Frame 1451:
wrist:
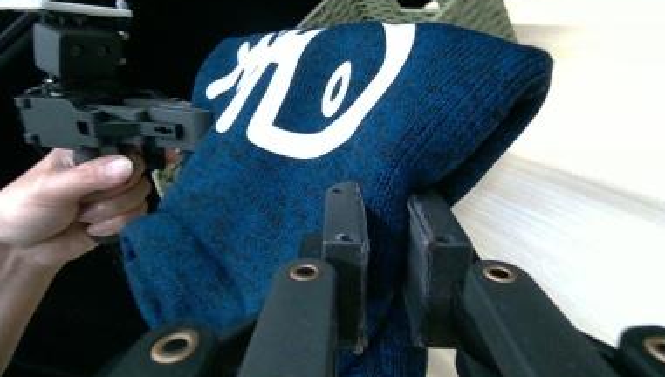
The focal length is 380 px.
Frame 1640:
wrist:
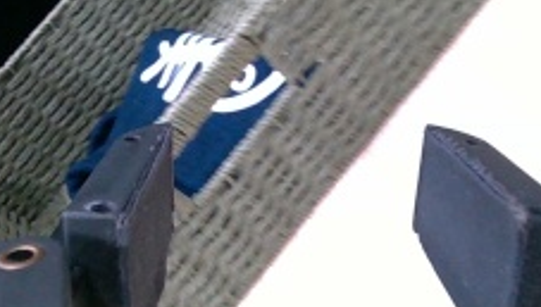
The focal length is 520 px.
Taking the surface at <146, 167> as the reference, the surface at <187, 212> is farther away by 18.7 centimeters.
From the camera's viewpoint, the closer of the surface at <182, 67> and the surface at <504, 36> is the surface at <504, 36>.
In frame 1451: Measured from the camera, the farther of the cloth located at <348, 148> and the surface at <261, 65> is the surface at <261, 65>.
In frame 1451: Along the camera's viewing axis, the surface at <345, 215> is 8.3 centimeters out.
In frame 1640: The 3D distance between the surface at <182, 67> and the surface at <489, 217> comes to 33.0 centimeters.
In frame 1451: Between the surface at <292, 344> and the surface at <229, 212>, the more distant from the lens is the surface at <229, 212>.
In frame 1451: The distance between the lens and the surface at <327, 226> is 7.9 centimeters.
